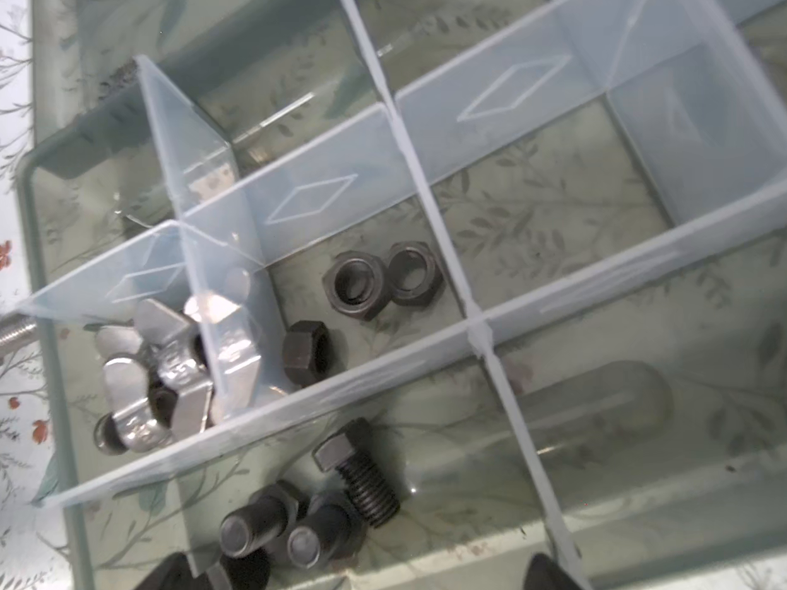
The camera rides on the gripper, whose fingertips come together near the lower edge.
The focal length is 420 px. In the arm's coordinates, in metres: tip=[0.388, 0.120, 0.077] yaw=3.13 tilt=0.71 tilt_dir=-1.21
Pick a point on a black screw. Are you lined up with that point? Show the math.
Black screw: at (340, 455)
Spot straight below the gripper: (408, 513)
Gap right in the image: about -0.018 m
Gap up in the image: about 0.021 m
Image right, in the arm's axes = (cos(yaw), sin(yaw)) = (cos(3.13), sin(3.13)) = (-1.000, 0.012)
Image up, in the arm's axes = (-sin(yaw), cos(yaw)) = (-0.012, -1.000)
Move = gap right * image right + gap up * image up = -0.018 * (-1.000, 0.012) + 0.021 * (-0.012, -1.000) = (0.018, -0.021) m
Goal = tip + move = (0.388, 0.120) + (0.018, -0.021) = (0.406, 0.099) m
Length of the move = sqrt(0.018^2 + (-0.021)^2) = 0.028 m
Lined up (within 0.02 m)? 0.028 >= 0.02, so no
